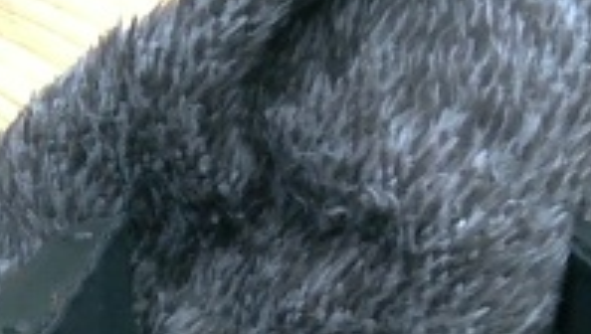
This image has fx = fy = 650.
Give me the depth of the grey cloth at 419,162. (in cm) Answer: 9.8cm.
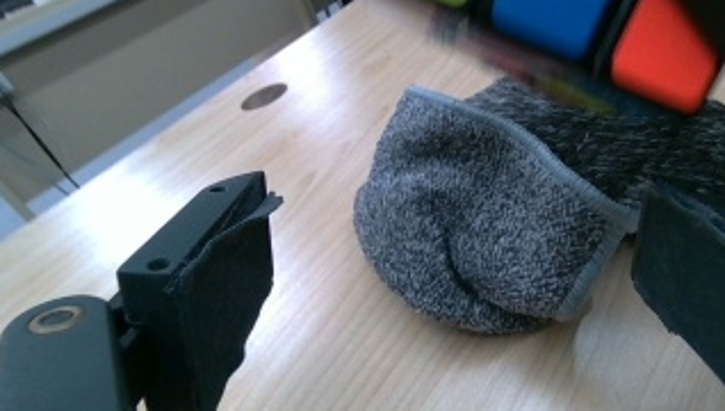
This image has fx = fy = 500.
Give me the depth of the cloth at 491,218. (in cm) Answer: 17.9cm.
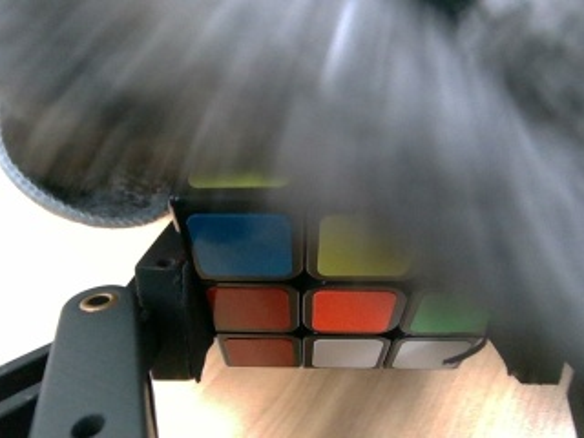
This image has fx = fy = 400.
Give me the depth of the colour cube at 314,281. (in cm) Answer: 8.3cm.
